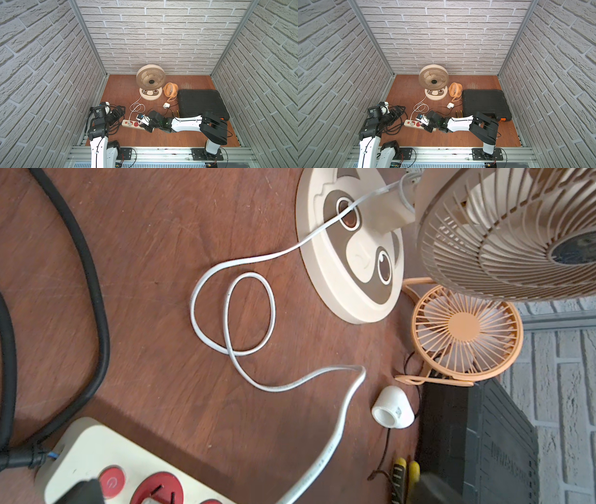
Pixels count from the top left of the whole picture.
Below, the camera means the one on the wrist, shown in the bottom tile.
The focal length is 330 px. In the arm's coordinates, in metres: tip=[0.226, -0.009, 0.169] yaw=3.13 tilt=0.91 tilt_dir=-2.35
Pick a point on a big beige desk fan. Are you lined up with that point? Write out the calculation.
Big beige desk fan: at (580, 214)
Spot straight below the gripper: (95, 411)
Gap right in the picture ≈ 0.248 m
Gap up in the picture ≈ 0.125 m
Picture right, in the arm's axes = (cos(yaw), sin(yaw)) = (cos(3.13), sin(3.13)) = (-1.000, 0.012)
Picture up, in the arm's axes = (-sin(yaw), cos(yaw)) = (-0.012, -1.000)
Move = gap right × picture right + gap up × picture up = 0.248 × (-1.000, 0.012) + 0.125 × (-0.012, -1.000) = (-0.249, -0.122) m
Target = tip + move = (0.226, -0.009) + (-0.249, -0.122) = (-0.023, -0.131) m
Length of the move = √((-0.249)² + (-0.122)²) = 0.277 m
Lined up (within 0.02 m)? 0.277 ≥ 0.02, so no
